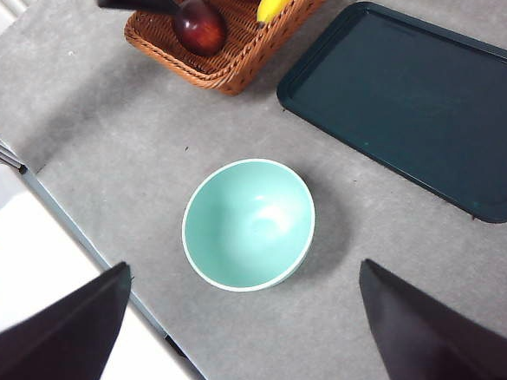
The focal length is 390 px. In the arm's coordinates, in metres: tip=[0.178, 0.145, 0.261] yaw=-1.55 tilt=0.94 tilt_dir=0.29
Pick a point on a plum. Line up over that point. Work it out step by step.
Plum: at (201, 25)
Where the gripper would land: (342, 356)
Gap right in the picture ~ -0.116 m
Gap up in the picture ~ 0.353 m
Picture right, in the arm's axes = (cos(yaw), sin(yaw)) = (cos(-1.55), sin(-1.55)) = (0.021, -1.000)
Picture up, in the arm's axes = (-sin(yaw), cos(yaw)) = (1.000, 0.021)
Move = gap right * picture right + gap up * picture up = -0.116 * (0.021, -1.000) + 0.353 * (1.000, 0.021) = (0.351, 0.123) m
Goal = tip + move = (0.178, 0.145) + (0.351, 0.123) = (0.529, 0.268) m
Length of the move = sqrt(0.351**2 + 0.123**2) = 0.372 m
Lined up to begin with (within 0.02 m)? 0.372 >= 0.02, so no
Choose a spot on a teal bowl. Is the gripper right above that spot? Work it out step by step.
Teal bowl: at (249, 225)
Where the gripper would land: (342, 356)
Gap right in the picture ~ -0.078 m
Gap up in the picture ~ 0.122 m
Picture right, in the arm's axes = (cos(yaw), sin(yaw)) = (cos(-1.55), sin(-1.55)) = (0.021, -1.000)
Picture up, in the arm's axes = (-sin(yaw), cos(yaw)) = (1.000, 0.021)
Move = gap right * picture right + gap up * picture up = -0.078 * (0.021, -1.000) + 0.122 * (1.000, 0.021) = (0.120, 0.081) m
Goal = tip + move = (0.178, 0.145) + (0.120, 0.081) = (0.298, 0.226) m
Length of the move = sqrt(0.120**2 + 0.081**2) = 0.145 m
Lined up (within 0.02 m)? 0.145 >= 0.02, so no
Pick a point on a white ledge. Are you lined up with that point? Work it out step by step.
White ledge: at (38, 275)
Where the gripper would land: (342, 356)
Gap right in the picture ~ -0.335 m
Gap up in the picture ~ 0.092 m
Picture right, in the arm's axes = (cos(yaw), sin(yaw)) = (cos(-1.55), sin(-1.55)) = (0.021, -1.000)
Picture up, in the arm's axes = (-sin(yaw), cos(yaw)) = (1.000, 0.021)
Move = gap right * picture right + gap up * picture up = -0.335 * (0.021, -1.000) + 0.092 * (1.000, 0.021) = (0.085, 0.337) m
Goal = tip + move = (0.178, 0.145) + (0.085, 0.337) = (0.263, 0.482) m
Length of the move = sqrt(0.085**2 + 0.337**2) = 0.348 m
Lined up (within 0.02 m)? 0.348 >= 0.02, so no
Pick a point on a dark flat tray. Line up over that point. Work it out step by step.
Dark flat tray: at (411, 94)
Where the gripper would land: (342, 356)
Gap right in the picture ~ 0.097 m
Gap up in the picture ~ 0.240 m
Picture right, in the arm's axes = (cos(yaw), sin(yaw)) = (cos(-1.55), sin(-1.55)) = (0.021, -1.000)
Picture up, in the arm's axes = (-sin(yaw), cos(yaw)) = (1.000, 0.021)
Move = gap right * picture right + gap up * picture up = 0.097 * (0.021, -1.000) + 0.240 * (1.000, 0.021) = (0.242, -0.092) m
Goal = tip + move = (0.178, 0.145) + (0.242, -0.092) = (0.420, 0.053) m
Length of the move = sqrt(0.242**2 + (-0.092)**2) = 0.259 m
Lined up to begin with (within 0.02 m)? 0.259 >= 0.02, so no
